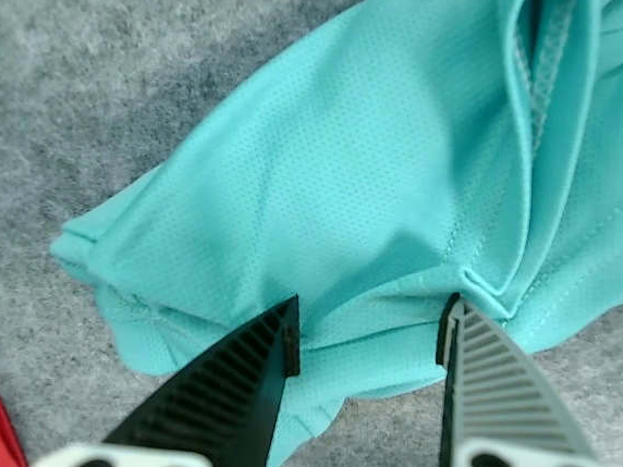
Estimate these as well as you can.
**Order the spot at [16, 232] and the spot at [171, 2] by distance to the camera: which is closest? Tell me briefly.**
The closer one is the spot at [171, 2].

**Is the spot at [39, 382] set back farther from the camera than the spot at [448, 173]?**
yes

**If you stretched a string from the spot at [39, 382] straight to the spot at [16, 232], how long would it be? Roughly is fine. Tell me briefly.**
Roughly 2 inches.

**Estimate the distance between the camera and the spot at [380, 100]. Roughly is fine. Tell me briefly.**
Estimated at 5 inches.

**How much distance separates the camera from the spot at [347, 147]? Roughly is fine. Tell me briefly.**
Depth: 5 inches.

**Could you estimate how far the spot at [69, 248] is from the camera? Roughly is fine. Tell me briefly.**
It's 5 inches away.

